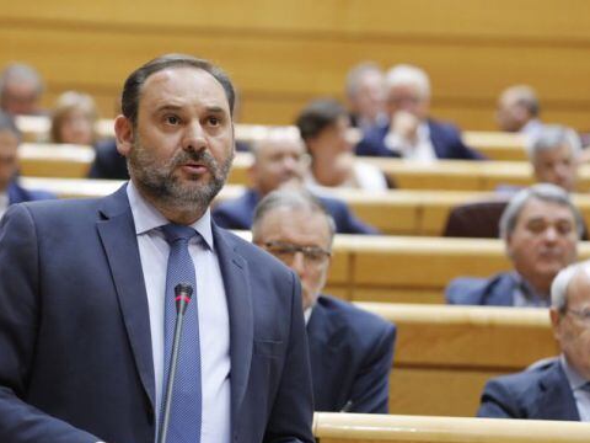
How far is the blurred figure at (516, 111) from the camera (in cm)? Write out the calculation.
Endpoints: (518, 84), (518, 133)
Actual span ≈ 27.4 cm
Apparent span = 133 − 84 = 49 px
Focal length ≈ 2550 px
Distance from the camera = focal length × actual span ÷ apparent span = 2550 × 27.4 ÷ 49 = 1425.9 cm
